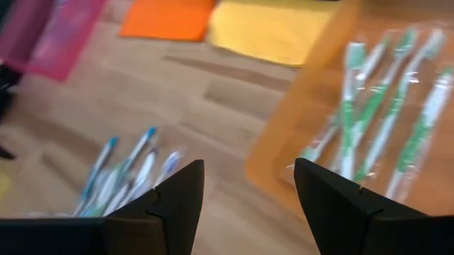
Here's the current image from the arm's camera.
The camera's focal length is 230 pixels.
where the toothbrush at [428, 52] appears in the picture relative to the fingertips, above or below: above
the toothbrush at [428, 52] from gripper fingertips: 24.8 cm
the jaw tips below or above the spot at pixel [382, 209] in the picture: above
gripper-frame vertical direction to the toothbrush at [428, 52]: up
